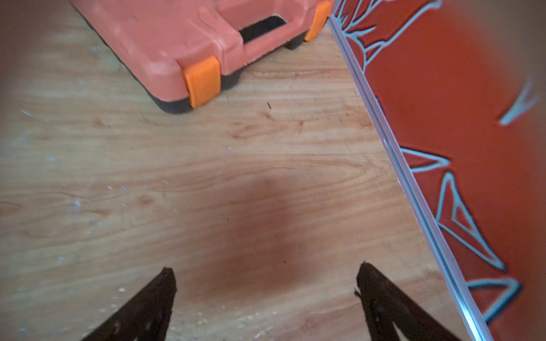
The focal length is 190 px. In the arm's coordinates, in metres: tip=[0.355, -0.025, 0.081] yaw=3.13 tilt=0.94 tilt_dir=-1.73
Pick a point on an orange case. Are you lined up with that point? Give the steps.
Orange case: at (177, 41)
Where the gripper would land, going straight down: (250, 271)
Offset right in the image ≈ -0.076 m
Offset up in the image ≈ 0.157 m
Image right, in the arm's axes = (cos(yaw), sin(yaw)) = (cos(3.13), sin(3.13)) = (-1.000, 0.012)
Image up, in the arm's axes = (-sin(yaw), cos(yaw)) = (-0.012, -1.000)
Move = offset right × image right + offset up × image up = -0.076 × (-1.000, 0.012) + 0.157 × (-0.012, -1.000) = (0.074, -0.158) m
New position = tip + move = (0.355, -0.025) + (0.074, -0.158) = (0.429, -0.183) m
Distance to move = √(0.074² + (-0.158)²) = 0.174 m
Lined up (within 0.02 m)? 0.174 ≥ 0.02, so no
